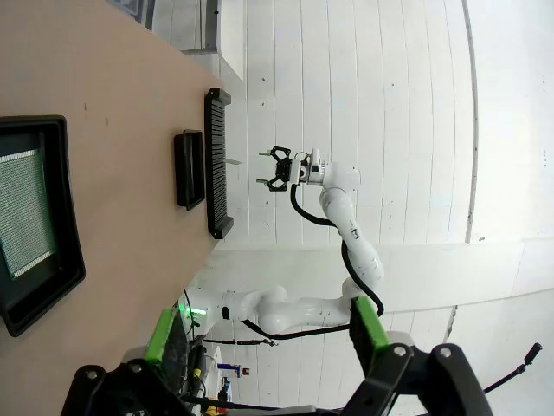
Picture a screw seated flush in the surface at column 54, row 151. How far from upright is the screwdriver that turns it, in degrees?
86 degrees
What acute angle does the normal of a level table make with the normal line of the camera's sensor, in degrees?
87 degrees
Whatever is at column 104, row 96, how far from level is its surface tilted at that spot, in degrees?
0 degrees
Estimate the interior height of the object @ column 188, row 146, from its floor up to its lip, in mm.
21 millimetres
